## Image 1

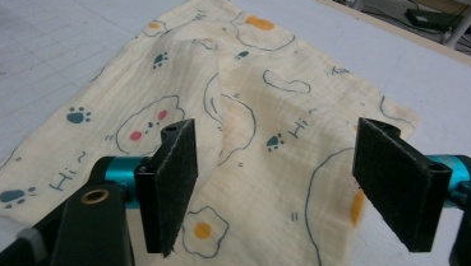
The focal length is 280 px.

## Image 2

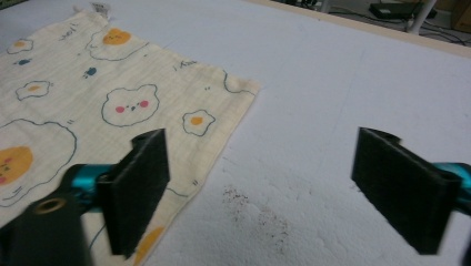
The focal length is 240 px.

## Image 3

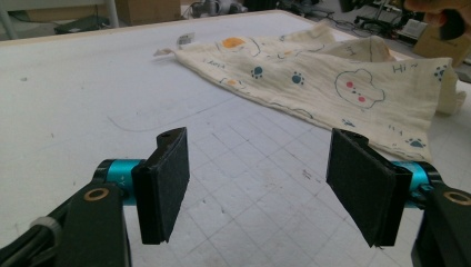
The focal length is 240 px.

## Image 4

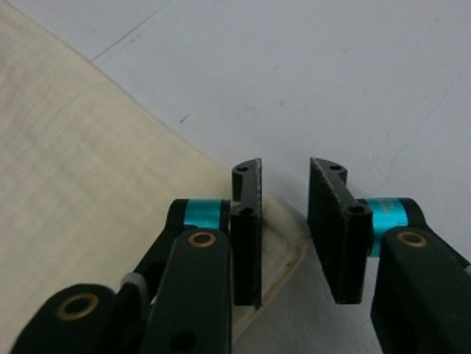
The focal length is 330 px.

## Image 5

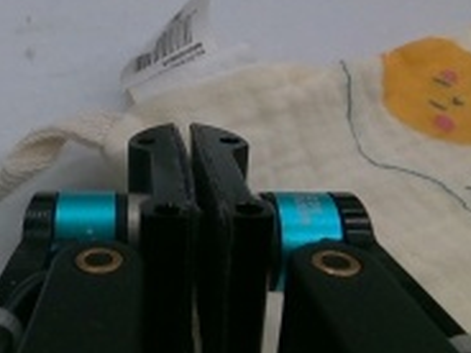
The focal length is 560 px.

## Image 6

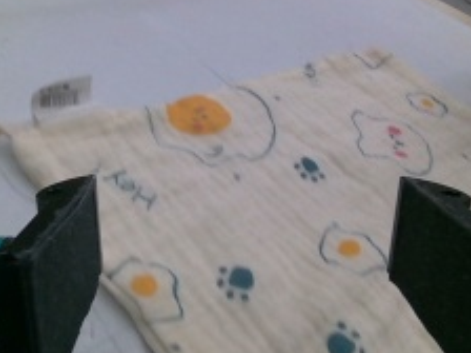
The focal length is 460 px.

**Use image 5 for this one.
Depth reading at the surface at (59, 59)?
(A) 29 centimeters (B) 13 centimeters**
B

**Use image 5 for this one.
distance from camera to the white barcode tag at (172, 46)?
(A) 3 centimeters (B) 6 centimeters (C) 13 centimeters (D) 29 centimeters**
C

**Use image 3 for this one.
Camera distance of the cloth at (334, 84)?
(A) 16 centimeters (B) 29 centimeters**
B

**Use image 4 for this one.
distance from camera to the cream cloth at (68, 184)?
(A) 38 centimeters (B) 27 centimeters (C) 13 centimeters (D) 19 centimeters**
C

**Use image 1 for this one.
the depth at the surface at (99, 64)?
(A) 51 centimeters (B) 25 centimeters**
B

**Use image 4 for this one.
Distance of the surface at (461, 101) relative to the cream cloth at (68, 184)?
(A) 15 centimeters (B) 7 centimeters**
A

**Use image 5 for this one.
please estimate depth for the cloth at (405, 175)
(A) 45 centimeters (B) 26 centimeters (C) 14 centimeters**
C

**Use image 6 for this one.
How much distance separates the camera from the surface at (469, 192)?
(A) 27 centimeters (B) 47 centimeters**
A

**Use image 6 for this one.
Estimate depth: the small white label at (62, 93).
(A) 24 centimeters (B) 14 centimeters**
A

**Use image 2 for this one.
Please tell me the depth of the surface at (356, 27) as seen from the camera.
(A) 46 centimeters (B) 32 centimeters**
B

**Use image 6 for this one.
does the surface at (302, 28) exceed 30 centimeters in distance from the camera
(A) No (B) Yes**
B

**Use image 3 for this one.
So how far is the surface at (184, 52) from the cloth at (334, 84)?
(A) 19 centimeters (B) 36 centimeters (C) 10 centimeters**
A

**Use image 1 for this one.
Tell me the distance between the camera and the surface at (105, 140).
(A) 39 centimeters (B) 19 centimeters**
B

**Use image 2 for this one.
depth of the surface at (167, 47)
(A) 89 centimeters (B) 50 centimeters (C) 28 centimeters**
C

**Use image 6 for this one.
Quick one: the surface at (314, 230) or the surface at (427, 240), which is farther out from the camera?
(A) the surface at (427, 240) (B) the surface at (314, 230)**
B

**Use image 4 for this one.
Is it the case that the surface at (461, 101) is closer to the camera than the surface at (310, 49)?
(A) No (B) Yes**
B

